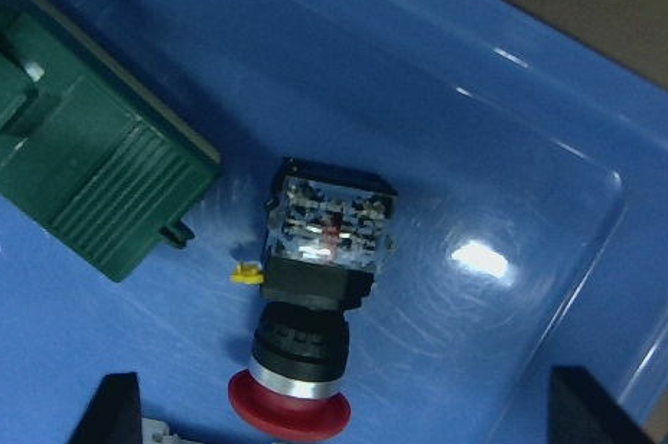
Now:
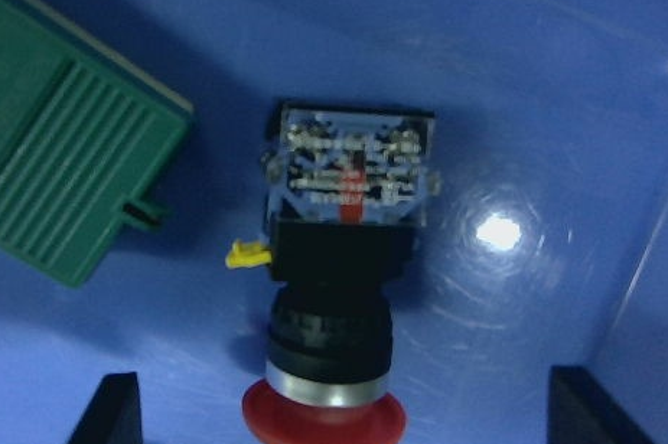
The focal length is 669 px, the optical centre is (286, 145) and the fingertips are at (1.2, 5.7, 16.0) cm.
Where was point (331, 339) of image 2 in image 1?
[300, 347]
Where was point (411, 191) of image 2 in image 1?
[373, 247]
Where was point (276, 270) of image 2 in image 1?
[266, 289]
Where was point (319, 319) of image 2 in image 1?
[293, 331]
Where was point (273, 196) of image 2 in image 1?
[271, 235]
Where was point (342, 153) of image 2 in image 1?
[325, 213]
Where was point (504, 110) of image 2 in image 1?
[461, 189]
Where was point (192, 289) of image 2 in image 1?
[201, 291]
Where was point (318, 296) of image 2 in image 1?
[295, 313]
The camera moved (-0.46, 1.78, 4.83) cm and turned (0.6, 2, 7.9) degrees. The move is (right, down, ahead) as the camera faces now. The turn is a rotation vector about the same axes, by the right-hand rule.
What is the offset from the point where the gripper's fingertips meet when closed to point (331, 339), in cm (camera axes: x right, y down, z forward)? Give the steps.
Match in image 1: (300, 347)
Lens distortion: small
Corrected for the turn = (300, 347) rotated by (-0.6, -2, -7.9) degrees = (305, 352)
Disparity in x = 305 - 331 = -26 px
Pixels from centre = 305 - 286 = 19 px
Depth = (focal length · move right - pixels from centre · move ahead) / disparity = (669 · (-0.46) - 19 · 4.83) / (-26) = (-307.74 - 91.77) / (-26) = -399.51 / (-26) = 15.4 cm
Right of the camera = (x - centre x) · depth / focal length = (331 - 286) · 15.4 / 669 = 1.0 cm
Down from the camera = (y - centre y) · depth / focal length = (339 - 145) · 15.4 / 669 = 4.5 cm
Offset = (right, down, depth) - fingertips = (1.0, 4.5, 15.4) - (1.2, 5.7, 16.0) = (-0.2, -1.2, -0.6) cm
Between the fingers? maybe
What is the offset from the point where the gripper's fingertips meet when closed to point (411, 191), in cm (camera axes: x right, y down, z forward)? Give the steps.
Match in image 1: (373, 247)
Lens distortion: small
Corrected for the turn = (373, 247) rotated by (-0.6, -2, -7.9) degrees = (363, 242)
Disparity in y = 242 - 191 = 51 px
Pixels from centre = 242 - 145 = 97 px
Depth = (focal length · move down - pixels from centre · move ahead) / disparity = (669 · 1.78 - 97 · 4.83) / 51 = (1190.82 - 468.51) / 51 = 722.31 / 51 = 14.2 cm
Right of the camera = (x - centre x) · depth / focal length = (411 - 286) · 14.2 / 669 = 2.7 cm
Down from the camera = (y - centre y) · depth / focal length = (191 - 145) · 14.2 / 669 = 1.0 cm
Offset = (right, down, depth) - fingertips = (2.7, 1.0, 14.2) - (1.2, 5.7, 16.0) = (1.5, -4.7, -1.8) cm
Between the fingers? no
